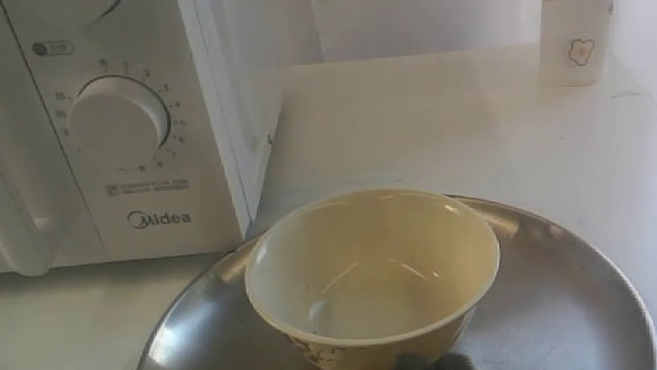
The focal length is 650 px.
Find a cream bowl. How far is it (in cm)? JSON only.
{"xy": [370, 277], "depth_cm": 40.3}
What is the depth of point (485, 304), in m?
0.390
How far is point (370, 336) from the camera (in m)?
0.368
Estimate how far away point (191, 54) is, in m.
0.352
